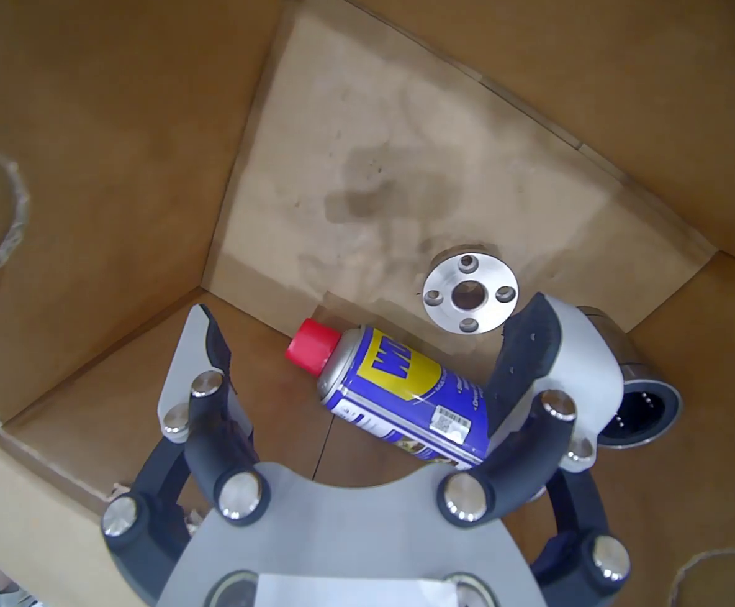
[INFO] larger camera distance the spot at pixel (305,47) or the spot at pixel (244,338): the spot at pixel (244,338)
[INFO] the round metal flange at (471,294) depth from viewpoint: 8.1in
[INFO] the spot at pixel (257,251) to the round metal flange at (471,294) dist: 6.4in
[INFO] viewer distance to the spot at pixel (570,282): 7.8in
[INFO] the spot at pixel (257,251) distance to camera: 8.9in
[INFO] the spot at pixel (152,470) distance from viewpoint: 3.3in
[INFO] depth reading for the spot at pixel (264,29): 5.8in
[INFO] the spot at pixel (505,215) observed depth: 7.3in
